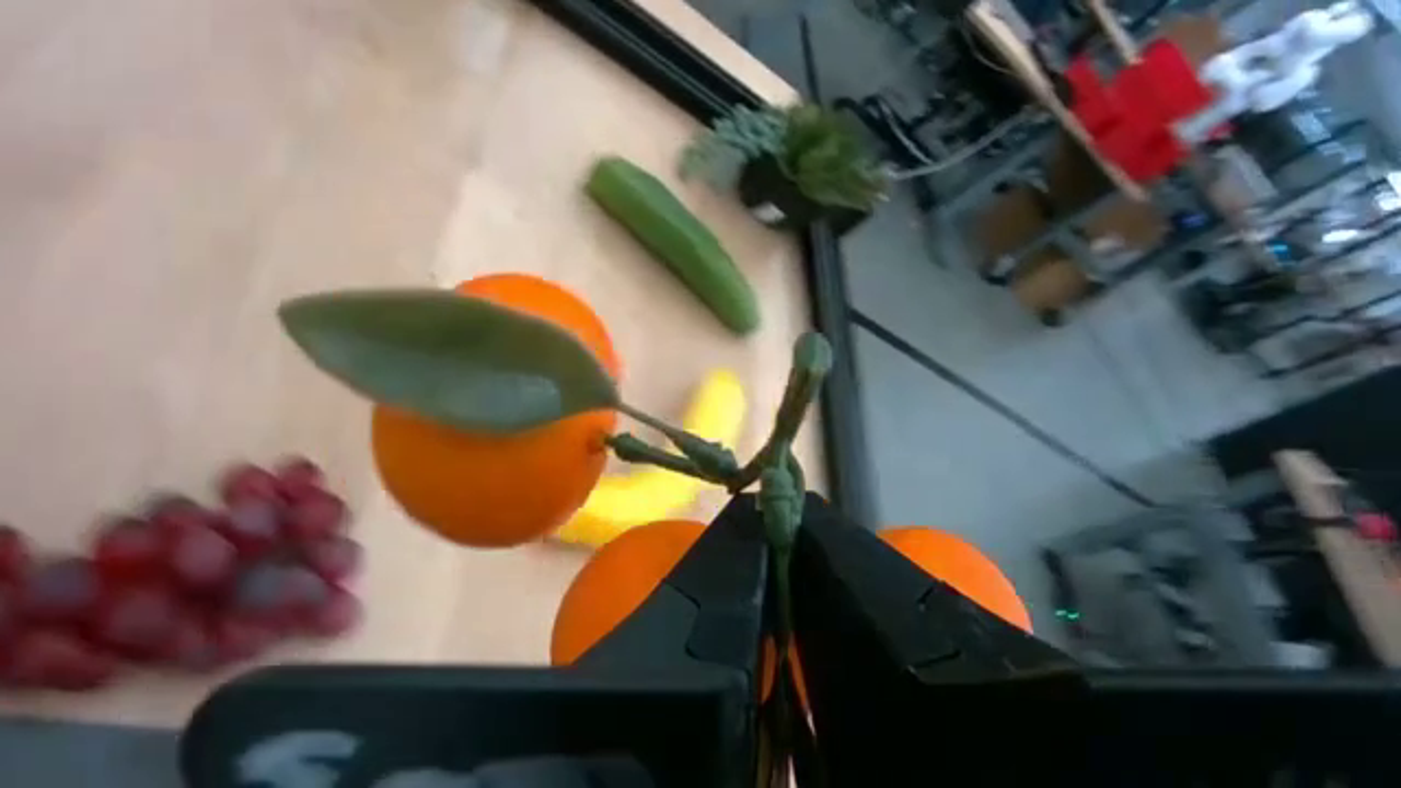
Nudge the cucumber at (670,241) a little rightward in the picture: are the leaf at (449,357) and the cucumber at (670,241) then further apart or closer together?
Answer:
further apart
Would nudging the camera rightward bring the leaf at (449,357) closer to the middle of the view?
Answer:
no
